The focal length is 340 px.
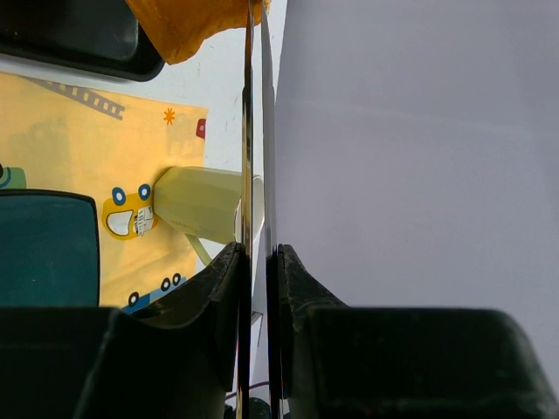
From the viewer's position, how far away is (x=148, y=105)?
0.346m

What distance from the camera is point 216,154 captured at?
19.41 inches

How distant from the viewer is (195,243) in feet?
1.334

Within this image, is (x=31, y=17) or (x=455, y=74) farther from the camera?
(x=455, y=74)

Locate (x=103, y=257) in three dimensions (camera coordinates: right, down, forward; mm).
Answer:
(-164, 43, 330)

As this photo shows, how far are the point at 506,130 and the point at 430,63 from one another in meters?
0.177

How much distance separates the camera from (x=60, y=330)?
0.033 m

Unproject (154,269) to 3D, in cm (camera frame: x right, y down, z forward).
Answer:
(-14.2, 6.8, 41.0)

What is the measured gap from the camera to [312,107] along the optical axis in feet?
2.298

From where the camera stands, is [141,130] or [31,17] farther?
[141,130]

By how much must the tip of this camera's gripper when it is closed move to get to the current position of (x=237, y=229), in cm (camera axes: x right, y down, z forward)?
(-3.0, -0.1, 19.0)

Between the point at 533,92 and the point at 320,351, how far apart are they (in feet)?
2.357

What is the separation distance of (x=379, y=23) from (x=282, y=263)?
660 mm

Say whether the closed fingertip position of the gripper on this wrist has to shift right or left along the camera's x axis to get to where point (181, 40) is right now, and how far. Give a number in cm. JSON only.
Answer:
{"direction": "left", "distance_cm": 4.5}

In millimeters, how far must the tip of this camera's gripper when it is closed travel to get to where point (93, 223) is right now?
200

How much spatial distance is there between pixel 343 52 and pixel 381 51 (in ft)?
0.230

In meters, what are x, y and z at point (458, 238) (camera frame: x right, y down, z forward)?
(0.353, 0.049, 0.648)

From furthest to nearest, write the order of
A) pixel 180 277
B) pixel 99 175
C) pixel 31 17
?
pixel 180 277
pixel 99 175
pixel 31 17

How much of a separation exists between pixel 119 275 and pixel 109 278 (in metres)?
0.013

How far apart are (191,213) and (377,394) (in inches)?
13.43

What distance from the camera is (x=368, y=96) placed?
2.162 feet

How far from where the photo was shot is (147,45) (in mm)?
320

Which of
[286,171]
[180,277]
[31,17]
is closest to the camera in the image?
[31,17]

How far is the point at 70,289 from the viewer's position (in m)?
0.282

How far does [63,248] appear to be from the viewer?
10.49 inches

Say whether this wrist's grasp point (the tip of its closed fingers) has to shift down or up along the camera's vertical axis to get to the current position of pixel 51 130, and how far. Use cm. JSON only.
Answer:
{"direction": "up", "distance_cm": 7.9}

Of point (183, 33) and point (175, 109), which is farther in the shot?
point (175, 109)
